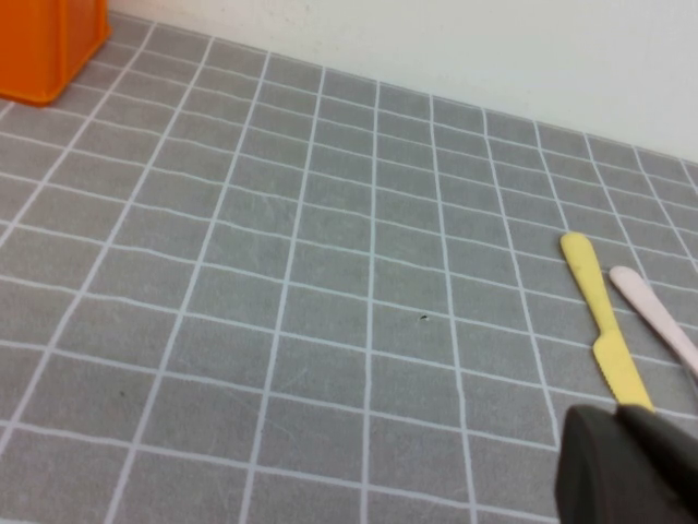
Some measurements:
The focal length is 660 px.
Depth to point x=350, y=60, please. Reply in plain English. Point x=350, y=60 sits about 21.1 inches away.
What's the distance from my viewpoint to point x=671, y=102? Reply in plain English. Looks like 21.5 inches.
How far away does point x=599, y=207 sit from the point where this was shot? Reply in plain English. 19.3 inches, roughly.
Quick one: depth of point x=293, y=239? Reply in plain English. Point x=293, y=239 sits about 15.1 inches away.
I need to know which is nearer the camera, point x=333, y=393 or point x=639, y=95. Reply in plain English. Point x=333, y=393, by the look of it.
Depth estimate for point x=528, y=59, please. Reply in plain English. Approximately 20.8 inches.
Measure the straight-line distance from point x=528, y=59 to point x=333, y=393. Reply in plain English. Roughly 13.7 inches.
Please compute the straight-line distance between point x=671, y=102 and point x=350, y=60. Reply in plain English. Close to 10.4 inches.
